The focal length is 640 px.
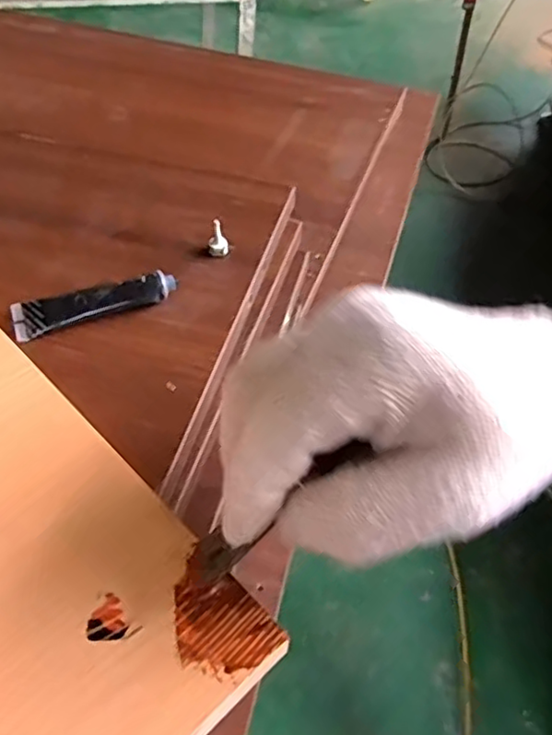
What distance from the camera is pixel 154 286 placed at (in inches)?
14.53

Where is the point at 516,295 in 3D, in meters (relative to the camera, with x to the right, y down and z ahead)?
(0.816, -0.246, 2.162)

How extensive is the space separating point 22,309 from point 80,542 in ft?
0.522

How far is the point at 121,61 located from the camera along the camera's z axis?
38.31 inches

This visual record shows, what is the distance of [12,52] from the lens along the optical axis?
0.998 metres

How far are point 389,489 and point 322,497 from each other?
0.023 meters

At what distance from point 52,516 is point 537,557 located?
152.4 centimetres

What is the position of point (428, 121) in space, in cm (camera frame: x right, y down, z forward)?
(22.9, -36.9, 94.8)

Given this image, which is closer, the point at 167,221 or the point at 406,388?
the point at 406,388

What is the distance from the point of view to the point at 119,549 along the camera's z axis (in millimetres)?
259

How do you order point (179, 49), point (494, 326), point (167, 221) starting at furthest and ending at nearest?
point (179, 49) → point (167, 221) → point (494, 326)

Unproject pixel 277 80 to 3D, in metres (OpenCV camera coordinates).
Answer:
(0.003, -0.424, 0.935)

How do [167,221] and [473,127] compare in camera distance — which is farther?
[473,127]

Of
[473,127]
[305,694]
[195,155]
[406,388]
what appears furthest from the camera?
[473,127]

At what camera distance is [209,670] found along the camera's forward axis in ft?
0.757

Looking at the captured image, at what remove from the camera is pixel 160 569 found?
255mm

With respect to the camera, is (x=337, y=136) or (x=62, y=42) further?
(x=62, y=42)

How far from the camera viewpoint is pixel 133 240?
413mm

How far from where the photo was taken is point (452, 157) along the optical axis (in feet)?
8.258

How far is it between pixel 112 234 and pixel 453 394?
28.7 cm

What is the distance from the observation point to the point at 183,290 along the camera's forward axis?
15.17 inches

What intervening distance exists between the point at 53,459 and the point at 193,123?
0.674 meters

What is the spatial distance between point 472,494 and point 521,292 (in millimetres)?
2126
